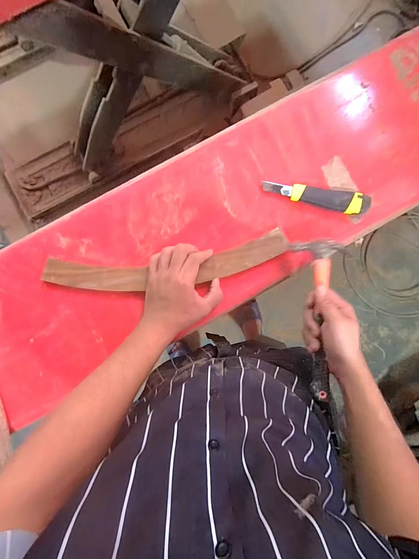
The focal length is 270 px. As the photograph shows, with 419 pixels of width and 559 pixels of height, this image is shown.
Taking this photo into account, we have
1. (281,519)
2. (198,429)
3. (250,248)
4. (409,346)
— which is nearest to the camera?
(281,519)

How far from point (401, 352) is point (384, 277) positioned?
39.8 cm

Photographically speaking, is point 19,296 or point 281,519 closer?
point 281,519

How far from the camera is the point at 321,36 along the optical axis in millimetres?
1637

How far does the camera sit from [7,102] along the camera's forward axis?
1451 millimetres

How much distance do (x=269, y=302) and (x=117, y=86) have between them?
3.835 ft

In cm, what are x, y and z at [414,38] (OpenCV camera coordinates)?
(39.8, -47.0, 52.9)

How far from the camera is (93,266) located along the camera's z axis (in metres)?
0.481

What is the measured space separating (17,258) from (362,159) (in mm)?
674

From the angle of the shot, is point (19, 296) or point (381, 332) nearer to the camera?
point (19, 296)

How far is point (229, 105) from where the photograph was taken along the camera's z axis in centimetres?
138.5

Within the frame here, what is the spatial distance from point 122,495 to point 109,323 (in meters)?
0.317

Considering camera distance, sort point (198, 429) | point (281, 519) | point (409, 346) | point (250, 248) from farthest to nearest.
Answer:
point (409, 346), point (250, 248), point (198, 429), point (281, 519)

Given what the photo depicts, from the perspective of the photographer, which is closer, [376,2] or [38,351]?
[38,351]

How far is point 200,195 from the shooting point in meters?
0.506

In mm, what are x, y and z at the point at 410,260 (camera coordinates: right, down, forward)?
(1056, -101, 1426)

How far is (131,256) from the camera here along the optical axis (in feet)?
1.662

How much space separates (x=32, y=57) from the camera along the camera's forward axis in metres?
1.381

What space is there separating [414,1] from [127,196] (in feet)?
6.719

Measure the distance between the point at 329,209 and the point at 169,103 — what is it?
1.294m

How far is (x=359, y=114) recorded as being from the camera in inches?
20.73

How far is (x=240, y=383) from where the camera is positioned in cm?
39.1

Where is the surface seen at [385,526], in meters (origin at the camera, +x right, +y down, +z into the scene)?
(0.213, 0.299, 0.329)
